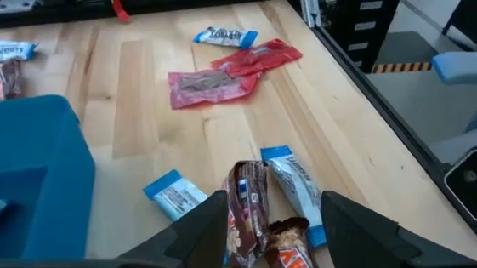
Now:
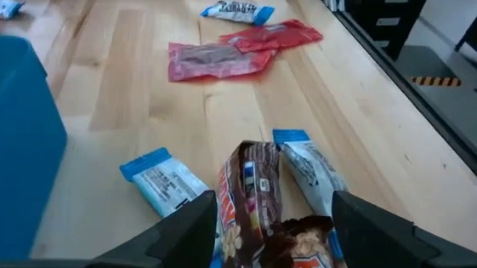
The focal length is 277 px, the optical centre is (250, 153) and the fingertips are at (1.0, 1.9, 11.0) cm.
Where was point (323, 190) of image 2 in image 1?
[301, 196]
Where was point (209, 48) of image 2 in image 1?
[203, 75]
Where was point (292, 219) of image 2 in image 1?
[278, 221]
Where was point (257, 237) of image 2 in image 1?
[250, 238]
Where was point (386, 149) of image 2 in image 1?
[355, 156]
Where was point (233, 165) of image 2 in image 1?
[230, 182]
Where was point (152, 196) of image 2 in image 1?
[171, 211]
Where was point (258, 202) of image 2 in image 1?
[250, 212]
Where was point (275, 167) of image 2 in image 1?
[264, 180]
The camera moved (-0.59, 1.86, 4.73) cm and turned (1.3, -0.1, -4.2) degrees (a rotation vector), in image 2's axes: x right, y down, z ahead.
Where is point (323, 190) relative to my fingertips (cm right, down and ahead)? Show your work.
In image 1: (301, 196)
Lens distortion: small
Without the rotation = (301, 196) rotated by (-1.3, 0.1, 4.2) degrees = (298, 206)
Shift in x = 298 - 323 = -25 px
Pixels from centre = 298 - 250 = 48 px
Depth = (focal length × move right - pixels from centre × move ahead) / shift = (277 × (-0.59) - 48 × 4.73) / (-25) = (-163.43 - 227.04) / (-25) = -390.47 / (-25) = 15.6 cm
Right of the camera = (x - centre x) × depth / focal length = (323 - 250) × 15.6 / 277 = 4.1 cm
Down from the camera = (y - centre y) × depth / focal length = (190 - 153) × 15.6 / 277 = 2.1 cm
From the fingertips = (right, down, depth) - fingertips = (4.1, 2.1, 15.6) - (1.0, 1.9, 11.0) = (3.1, 0.2, 4.6) cm
Between the fingers? no
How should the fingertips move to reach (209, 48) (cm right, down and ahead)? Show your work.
In image 1: (203, 75)
Lens distortion: small
Without the rotation = (203, 75) rotated by (-1.3, 0.1, 4.2) degrees = (209, 79)
Shift in y = 79 - 48 = 31 px
Pixels from centre = 79 - 153 = -74 px
Depth = (focal length × move down - pixels from centre × move ahead) / shift = (277 × 1.86 - (-74) × 4.73) / 31 = (515.22 - (-350.02)) / 31 = 865.24 / 31 = 27.9 cm
Right of the camera = (x - centre x) × depth / focal length = (209 - 250) × 27.9 / 277 = -4.1 cm
Down from the camera = (y - centre y) × depth / focal length = (48 - 153) × 27.9 / 277 = -10.6 cm
From the fingertips = (right, down, depth) - fingertips = (-4.1, -10.6, 27.9) - (1.0, 1.9, 11.0) = (-5.1, -12.5, 16.9) cm
Between the fingers? no
